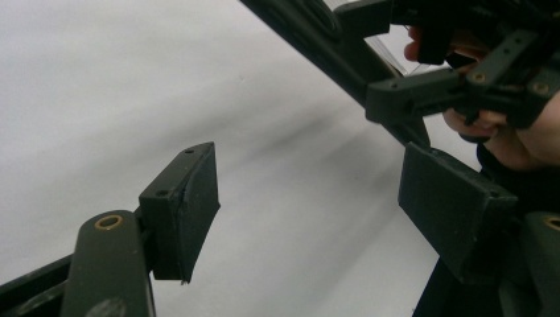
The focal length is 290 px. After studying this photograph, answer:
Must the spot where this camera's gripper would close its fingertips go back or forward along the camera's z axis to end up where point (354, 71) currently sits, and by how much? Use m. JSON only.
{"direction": "forward", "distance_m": 0.020}

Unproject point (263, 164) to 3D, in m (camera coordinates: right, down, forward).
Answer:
(-0.013, 0.004, 0.228)

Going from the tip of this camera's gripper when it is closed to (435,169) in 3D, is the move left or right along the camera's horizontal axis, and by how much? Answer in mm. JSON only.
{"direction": "right", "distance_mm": 37}

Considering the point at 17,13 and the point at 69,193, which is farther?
the point at 17,13

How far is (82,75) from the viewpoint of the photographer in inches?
7.37

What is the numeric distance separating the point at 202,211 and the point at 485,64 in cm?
13.9

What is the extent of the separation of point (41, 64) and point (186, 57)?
0.313 ft

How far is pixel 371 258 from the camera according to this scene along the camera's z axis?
24.3 centimetres

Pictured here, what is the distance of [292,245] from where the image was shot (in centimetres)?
21.2

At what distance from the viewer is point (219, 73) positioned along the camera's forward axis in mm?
245

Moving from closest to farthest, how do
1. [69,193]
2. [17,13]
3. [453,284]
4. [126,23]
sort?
1. [69,193]
2. [17,13]
3. [126,23]
4. [453,284]

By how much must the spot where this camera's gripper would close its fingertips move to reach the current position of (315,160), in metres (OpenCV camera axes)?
(0.021, 0.000, 0.145)

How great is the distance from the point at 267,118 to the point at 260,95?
2.3 centimetres

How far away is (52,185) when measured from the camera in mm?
155

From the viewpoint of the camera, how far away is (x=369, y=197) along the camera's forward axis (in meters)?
0.271

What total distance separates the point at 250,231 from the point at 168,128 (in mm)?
92

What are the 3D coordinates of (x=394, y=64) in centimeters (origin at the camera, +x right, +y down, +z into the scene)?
(15.9, -13.2, 39.8)

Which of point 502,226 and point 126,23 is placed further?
point 126,23

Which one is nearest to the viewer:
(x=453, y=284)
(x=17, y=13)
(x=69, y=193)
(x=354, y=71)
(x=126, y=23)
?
(x=354, y=71)

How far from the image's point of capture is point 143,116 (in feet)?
0.643

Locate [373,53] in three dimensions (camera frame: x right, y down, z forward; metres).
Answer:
(0.046, -0.052, 0.140)

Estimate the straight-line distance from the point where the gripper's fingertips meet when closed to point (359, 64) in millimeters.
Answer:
58

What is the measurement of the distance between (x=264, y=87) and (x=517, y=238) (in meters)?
0.225

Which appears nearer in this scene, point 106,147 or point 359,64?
point 359,64

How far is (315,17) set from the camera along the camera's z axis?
0.376 ft

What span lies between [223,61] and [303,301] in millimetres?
204

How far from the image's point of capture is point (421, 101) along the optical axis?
0.437ft
